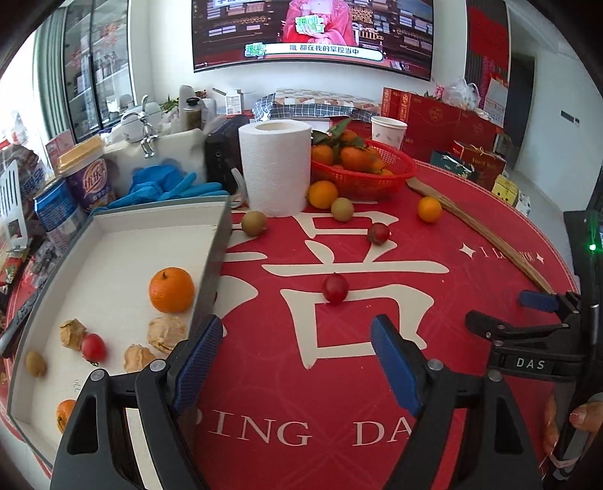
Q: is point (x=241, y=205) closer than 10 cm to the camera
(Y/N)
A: N
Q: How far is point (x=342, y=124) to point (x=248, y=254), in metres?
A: 0.206 m
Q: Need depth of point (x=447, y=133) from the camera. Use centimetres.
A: 110.7 cm
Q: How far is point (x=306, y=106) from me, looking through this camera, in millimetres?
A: 1279 mm
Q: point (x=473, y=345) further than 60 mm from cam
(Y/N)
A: Y
